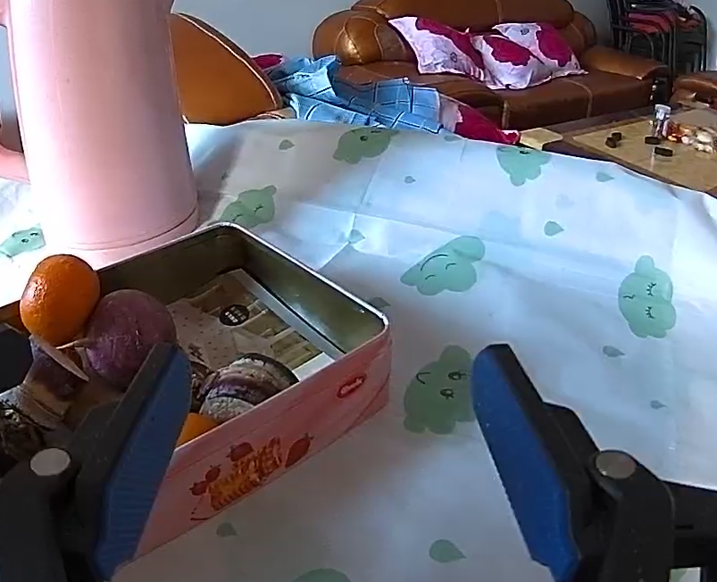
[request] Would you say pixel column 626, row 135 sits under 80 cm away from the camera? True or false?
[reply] false
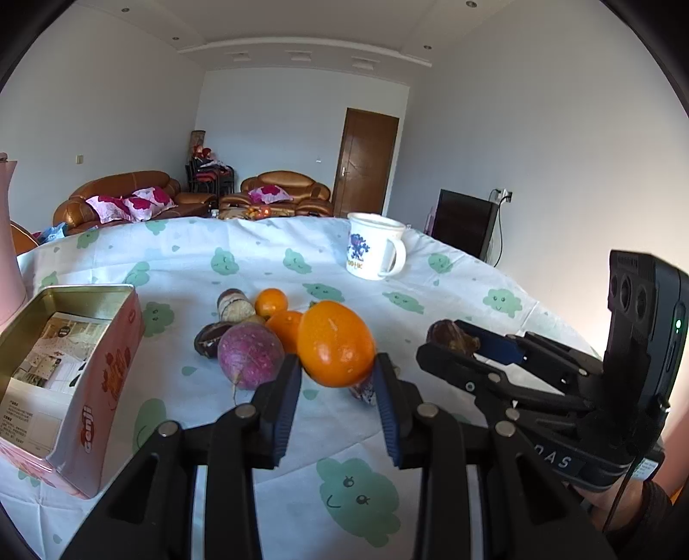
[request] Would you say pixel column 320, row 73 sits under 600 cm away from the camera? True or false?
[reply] true
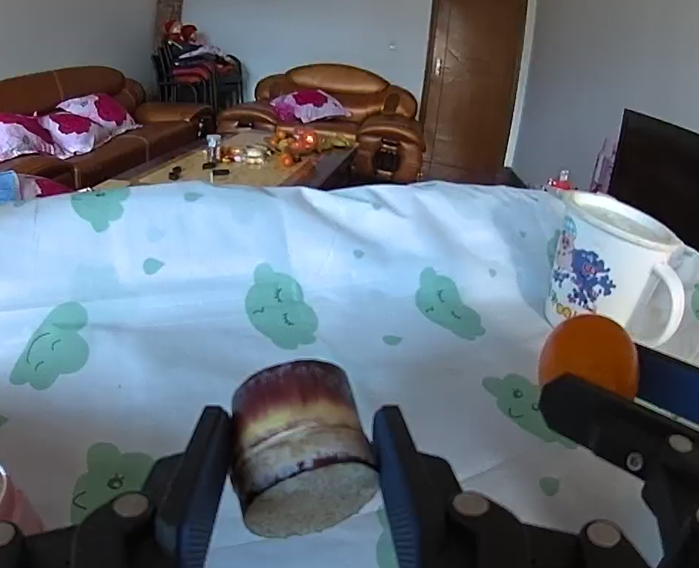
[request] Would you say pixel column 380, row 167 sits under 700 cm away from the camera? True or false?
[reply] true
